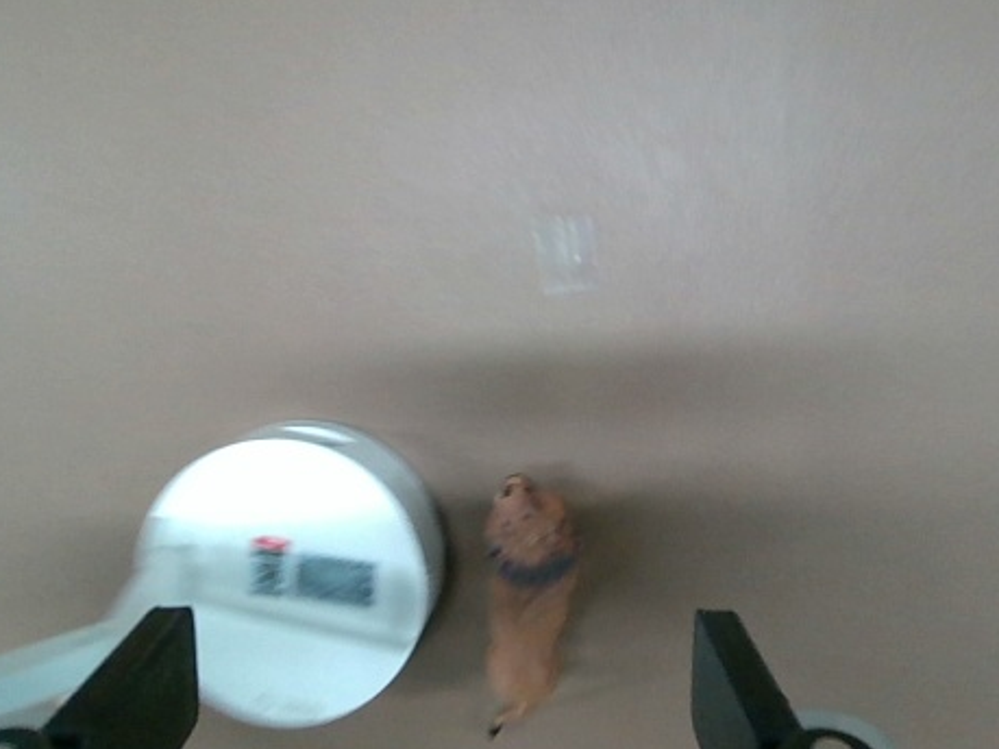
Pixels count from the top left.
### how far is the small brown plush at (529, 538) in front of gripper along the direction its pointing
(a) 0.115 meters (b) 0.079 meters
a

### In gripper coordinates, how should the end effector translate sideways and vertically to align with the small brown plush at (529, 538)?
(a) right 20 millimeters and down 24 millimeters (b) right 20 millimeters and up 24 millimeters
a

